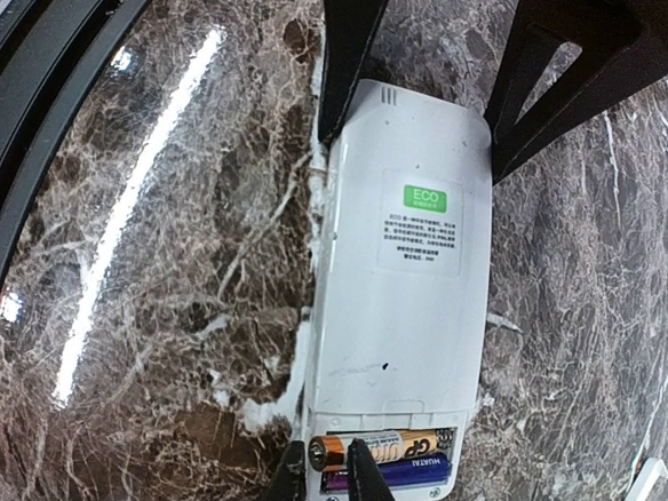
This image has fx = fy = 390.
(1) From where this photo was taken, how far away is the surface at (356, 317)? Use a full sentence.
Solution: The camera is separated from the surface at (356, 317) by 106 mm.
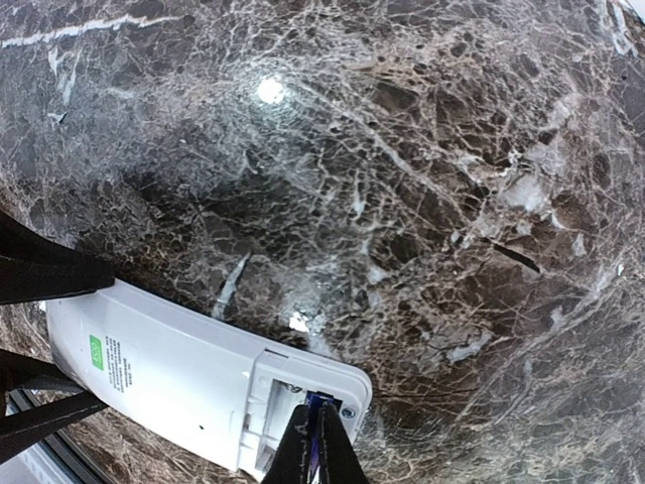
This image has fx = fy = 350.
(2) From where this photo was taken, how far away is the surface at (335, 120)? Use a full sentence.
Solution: The camera is separated from the surface at (335, 120) by 99 mm.
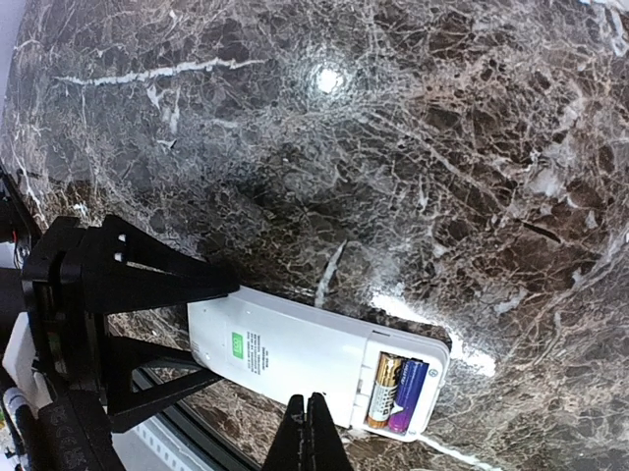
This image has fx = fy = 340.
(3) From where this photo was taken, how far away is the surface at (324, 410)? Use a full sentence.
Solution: The camera is separated from the surface at (324, 410) by 80 mm.
